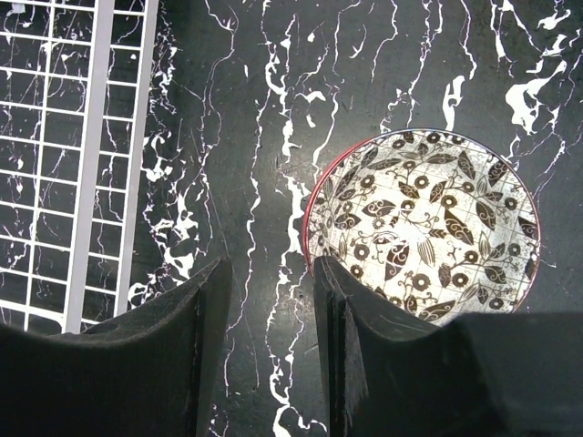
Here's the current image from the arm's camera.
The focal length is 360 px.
the leaf-patterned bowl at (422, 211) left-right relation to gripper = Right.
forward gap from the fingertips along the gripper's pointing direction to the leaf-patterned bowl at (422, 211) = 0.075 m.
